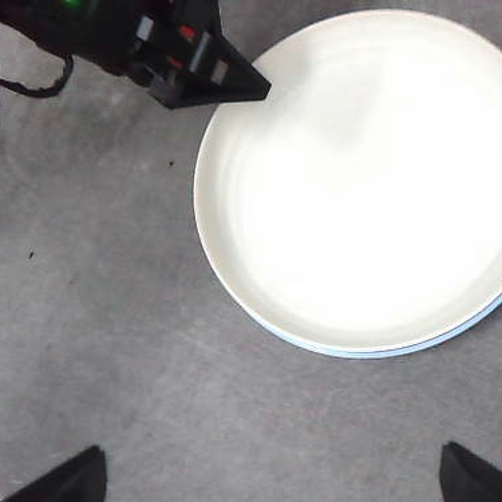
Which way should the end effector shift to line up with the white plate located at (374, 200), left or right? From what I can see, right.
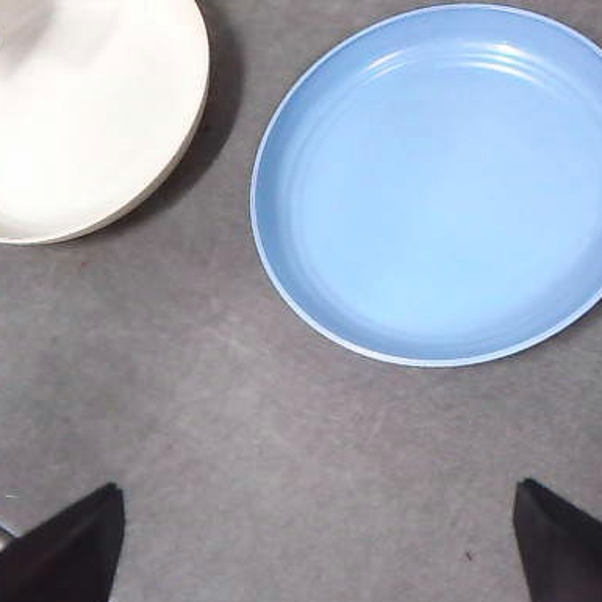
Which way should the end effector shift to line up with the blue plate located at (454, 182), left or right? From what I can see, right.
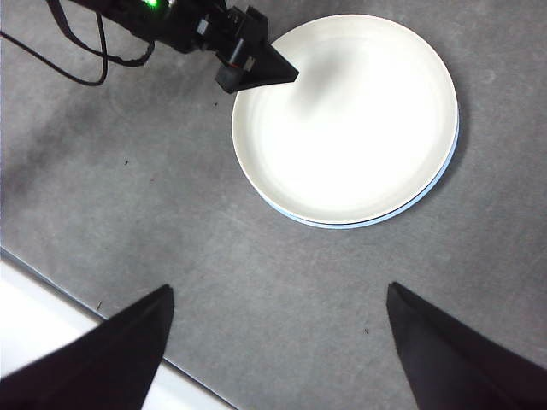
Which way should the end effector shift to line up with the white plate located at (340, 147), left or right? From what I can see, right.
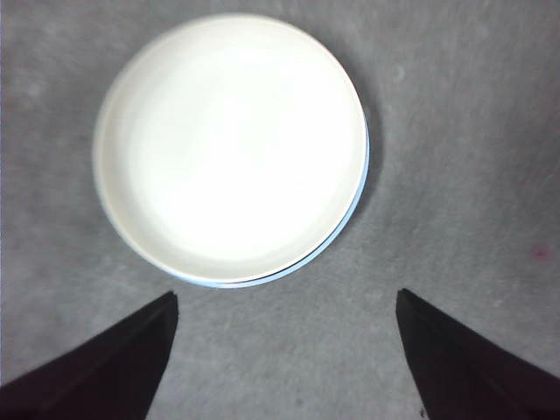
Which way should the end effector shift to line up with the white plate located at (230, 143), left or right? From what I can see, left.
